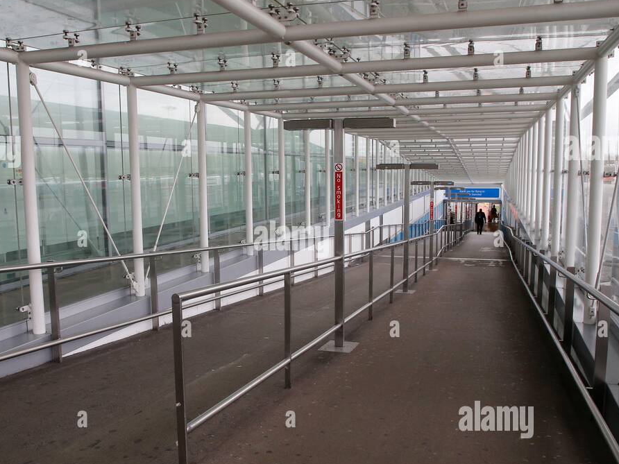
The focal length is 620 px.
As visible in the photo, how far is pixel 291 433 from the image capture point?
351cm

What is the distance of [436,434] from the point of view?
3.50 m

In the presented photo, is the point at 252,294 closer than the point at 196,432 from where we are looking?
No

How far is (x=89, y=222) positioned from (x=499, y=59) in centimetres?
531

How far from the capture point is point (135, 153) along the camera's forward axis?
6.69 metres

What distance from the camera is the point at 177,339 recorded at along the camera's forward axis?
2931 millimetres

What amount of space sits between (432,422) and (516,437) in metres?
0.48

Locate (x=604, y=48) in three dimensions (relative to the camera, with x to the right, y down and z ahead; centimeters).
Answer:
(250, -155, 543)

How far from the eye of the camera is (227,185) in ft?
36.3

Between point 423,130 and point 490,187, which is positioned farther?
point 490,187

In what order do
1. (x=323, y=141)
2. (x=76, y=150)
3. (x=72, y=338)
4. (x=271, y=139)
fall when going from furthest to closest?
(x=323, y=141) → (x=271, y=139) → (x=76, y=150) → (x=72, y=338)

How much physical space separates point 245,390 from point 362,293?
5312mm

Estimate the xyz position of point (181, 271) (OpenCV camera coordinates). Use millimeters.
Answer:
(-1718, 533, 8209)

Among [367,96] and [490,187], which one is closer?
[367,96]

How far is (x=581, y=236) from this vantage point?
29.4ft

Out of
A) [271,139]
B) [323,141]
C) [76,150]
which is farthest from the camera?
[323,141]

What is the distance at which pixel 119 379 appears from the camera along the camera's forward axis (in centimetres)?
457

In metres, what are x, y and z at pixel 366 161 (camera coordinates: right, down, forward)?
(1.67, -2.04, 18.35)

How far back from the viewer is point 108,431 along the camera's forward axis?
354 cm

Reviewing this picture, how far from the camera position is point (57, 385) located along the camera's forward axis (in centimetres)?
443

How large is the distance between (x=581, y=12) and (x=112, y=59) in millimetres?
4278

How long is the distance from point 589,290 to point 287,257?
7541 mm

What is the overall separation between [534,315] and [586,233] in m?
1.99
